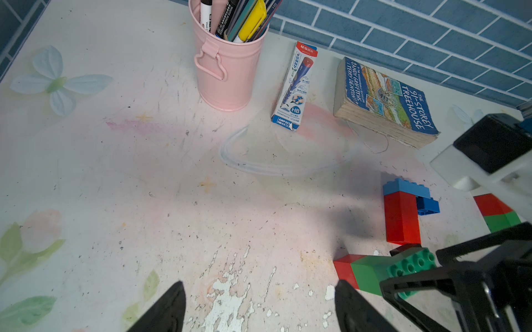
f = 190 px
**If a hook dragged the green brick located at (x=374, y=269) horizontally until it reached the nearer side edge of the picture, would it move left or right?**
right

**Taking x to grow rightward, would the offset dx = x_centre - x_object for the book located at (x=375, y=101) be positive or negative?**
negative

**Moving straight from the camera at a steady speed, which of the book or the green brick located at (x=374, y=269) would be reached sooner?**
the green brick

**If air were blown at the book from the outside inward toward the photo's middle, which way would the book be pushed, left or right?**
left

